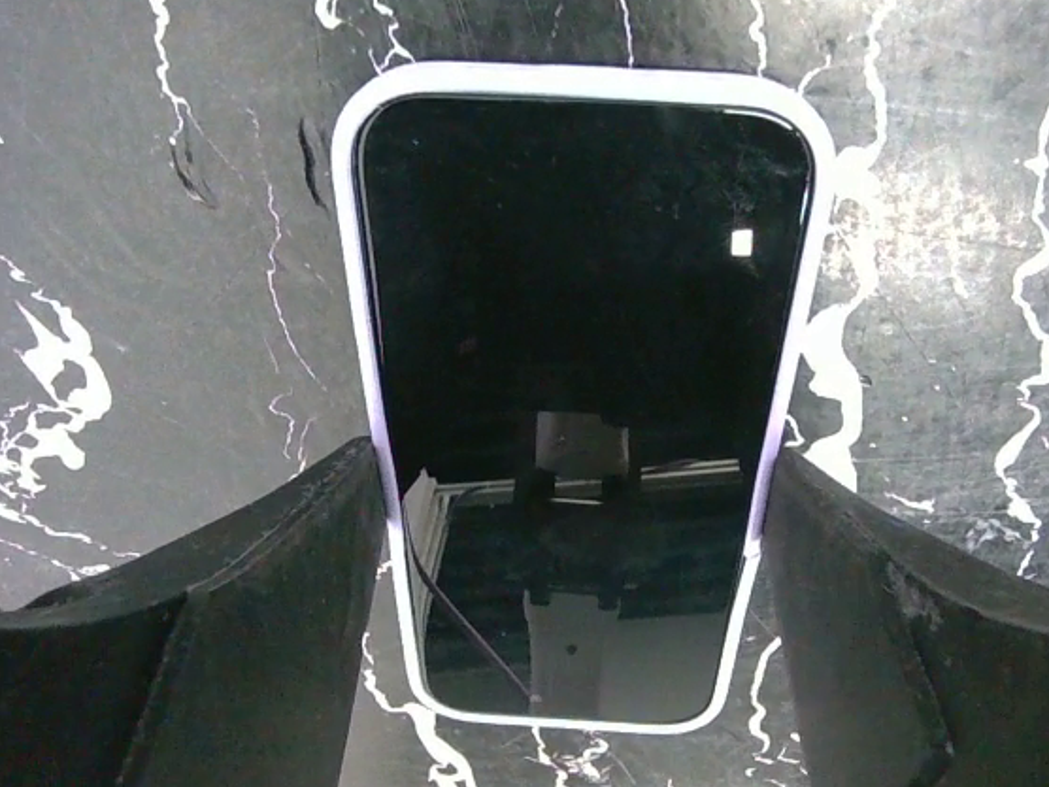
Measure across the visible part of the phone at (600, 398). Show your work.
True span ≈ 7.6 cm
Endpoints: (364, 387), (784, 407)
Span in the image = √((784 − 364)² + (407 − 387)²) = 420 px
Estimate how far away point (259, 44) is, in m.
0.113
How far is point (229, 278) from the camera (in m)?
0.135
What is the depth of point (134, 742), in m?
0.063
